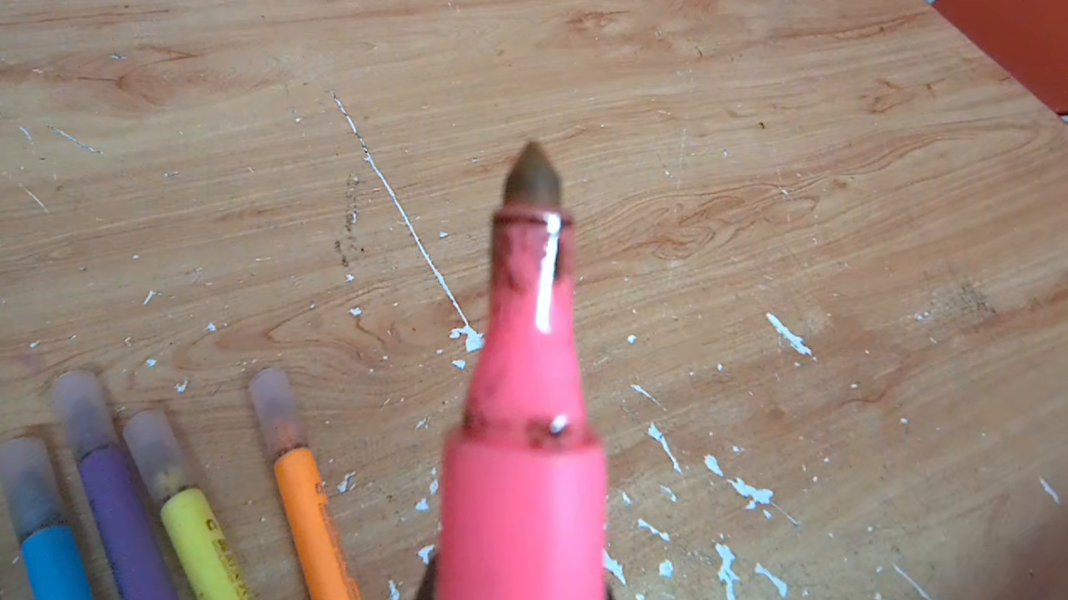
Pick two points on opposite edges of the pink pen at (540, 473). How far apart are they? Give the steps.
Real size ≈ 1.4 cm
Edges: (445, 472), (605, 475)
Size in the image = √((605 − 445)² + (475 − 472)²) = 160 px
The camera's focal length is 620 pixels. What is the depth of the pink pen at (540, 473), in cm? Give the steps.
Distance from the camera = focal length × real size / size in the image = 620 × 1.4 / 160 = 5.4 cm
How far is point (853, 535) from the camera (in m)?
0.280
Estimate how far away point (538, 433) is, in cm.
5.4
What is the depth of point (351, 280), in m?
0.310
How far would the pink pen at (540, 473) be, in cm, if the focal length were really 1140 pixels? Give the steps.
Distance from the camera = focal length × real size / size in the image = 1140 × 1.4 / 160 = 10.0 cm
